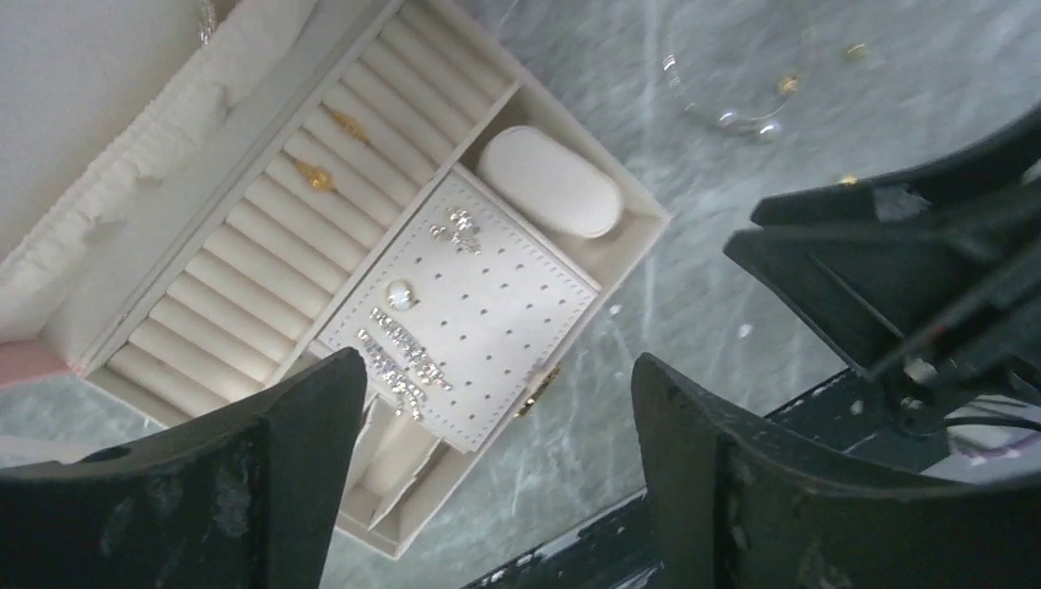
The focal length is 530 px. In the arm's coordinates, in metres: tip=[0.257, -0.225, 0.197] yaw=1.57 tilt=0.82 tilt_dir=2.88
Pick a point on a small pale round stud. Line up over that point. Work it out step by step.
Small pale round stud: pixel (403, 300)
Where the gripper would land: (446, 309)
Gap right in the picture ≈ -0.021 m
Gap up in the picture ≈ 0.005 m
Picture right, in the arm's axes = (cos(yaw), sin(yaw)) = (cos(1.57), sin(1.57)) = (0.001, 1.000)
Picture up, in the arm's axes = (-sin(yaw), cos(yaw)) = (-1.000, 0.001)
Move = gap right * picture right + gap up * picture up = -0.021 * (0.001, 1.000) + 0.005 * (-1.000, 0.001) = (-0.005, -0.021) m
Target = tip + move = (0.257, -0.225) + (-0.005, -0.021) = (0.252, -0.246) m
Length of the move = sqrt((-0.005)^2 + (-0.021)^2) = 0.022 m
Lined up to begin with (within 0.02 m)? 0.022 >= 0.02, so no
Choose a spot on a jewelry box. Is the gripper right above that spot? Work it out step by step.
Jewelry box: pixel (330, 238)
Where the gripper would land: (446, 309)
Gap right in the picture ≈ -0.053 m
Gap up in the picture ≈ 0.034 m
Picture right, in the arm's axes = (cos(yaw), sin(yaw)) = (cos(1.57), sin(1.57)) = (0.001, 1.000)
Picture up, in the arm's axes = (-sin(yaw), cos(yaw)) = (-1.000, 0.001)
Move = gap right * picture right + gap up * picture up = -0.053 * (0.001, 1.000) + 0.034 * (-1.000, 0.001) = (-0.034, -0.053) m
Target = tip + move = (0.257, -0.225) + (-0.034, -0.053) = (0.223, -0.278) m
Length of the move = sqrt((-0.034)^2 + (-0.053)^2) = 0.063 m
Lined up (within 0.02 m)? 0.063 >= 0.02, so no
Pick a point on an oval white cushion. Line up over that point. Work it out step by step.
Oval white cushion: pixel (540, 174)
Where the gripper would land: (446, 309)
Gap right in the picture ≈ 0.043 m
Gap up in the picture ≈ 0.065 m
Picture right, in the arm's axes = (cos(yaw), sin(yaw)) = (cos(1.57), sin(1.57)) = (0.001, 1.000)
Picture up, in the arm's axes = (-sin(yaw), cos(yaw)) = (-1.000, 0.001)
Move = gap right * picture right + gap up * picture up = 0.043 * (0.001, 1.000) + 0.065 * (-1.000, 0.001) = (-0.065, 0.043) m
Target = tip + move = (0.257, -0.225) + (-0.065, 0.043) = (0.192, -0.182) m
Length of the move = sqrt((-0.065)^2 + 0.043^2) = 0.078 m
Lined up to begin with (within 0.02 m)? 0.078 >= 0.02, so no
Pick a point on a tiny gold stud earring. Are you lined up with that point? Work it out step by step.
Tiny gold stud earring: pixel (316, 174)
Where the gripper would land: (446, 309)
Gap right in the picture ≈ -0.059 m
Gap up in the picture ≈ 0.063 m
Picture right, in the arm's axes = (cos(yaw), sin(yaw)) = (cos(1.57), sin(1.57)) = (0.001, 1.000)
Picture up, in the arm's axes = (-sin(yaw), cos(yaw)) = (-1.000, 0.001)
Move = gap right * picture right + gap up * picture up = -0.059 * (0.001, 1.000) + 0.063 * (-1.000, 0.001) = (-0.063, -0.059) m
Target = tip + move = (0.257, -0.225) + (-0.063, -0.059) = (0.194, -0.284) m
Length of the move = sqrt((-0.063)^2 + (-0.059)^2) = 0.086 m
Lined up (within 0.02 m)? 0.086 >= 0.02, so no
